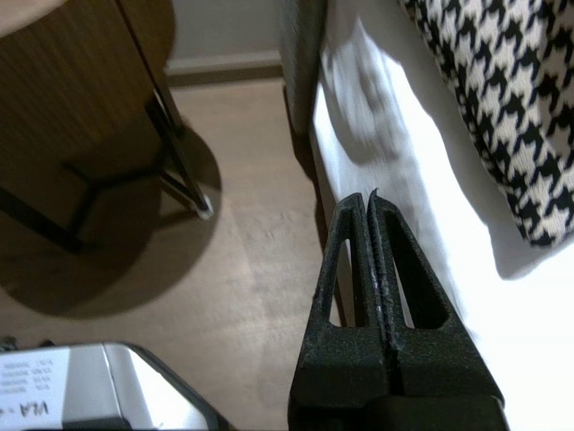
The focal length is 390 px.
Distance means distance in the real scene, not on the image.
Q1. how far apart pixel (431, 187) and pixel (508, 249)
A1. 72 millimetres

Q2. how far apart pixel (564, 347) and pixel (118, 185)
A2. 856 millimetres

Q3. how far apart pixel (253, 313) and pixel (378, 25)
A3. 595 millimetres

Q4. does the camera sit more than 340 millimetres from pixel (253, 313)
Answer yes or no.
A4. yes

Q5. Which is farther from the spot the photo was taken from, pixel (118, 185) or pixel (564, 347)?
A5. pixel (118, 185)

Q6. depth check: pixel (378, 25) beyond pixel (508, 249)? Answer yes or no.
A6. yes

